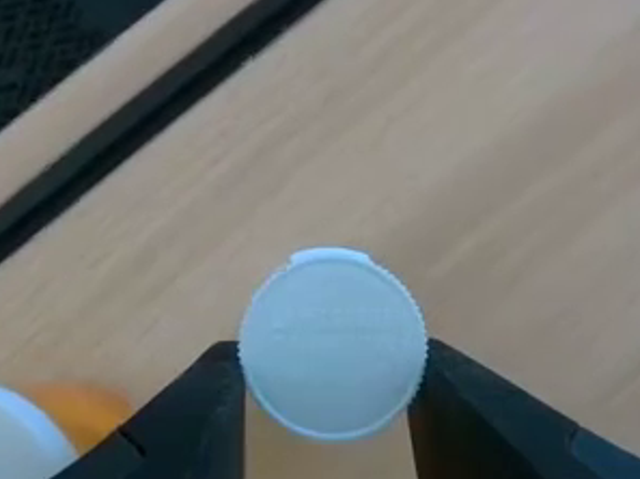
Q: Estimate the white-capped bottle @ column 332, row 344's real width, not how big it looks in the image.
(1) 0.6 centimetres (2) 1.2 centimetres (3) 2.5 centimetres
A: 3
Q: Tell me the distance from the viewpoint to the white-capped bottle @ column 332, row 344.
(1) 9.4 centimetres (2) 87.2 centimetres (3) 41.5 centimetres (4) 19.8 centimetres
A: 1
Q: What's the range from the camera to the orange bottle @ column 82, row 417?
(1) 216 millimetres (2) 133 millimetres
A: 2
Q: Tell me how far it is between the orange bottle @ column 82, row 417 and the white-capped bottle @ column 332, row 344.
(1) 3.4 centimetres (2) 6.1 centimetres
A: 2
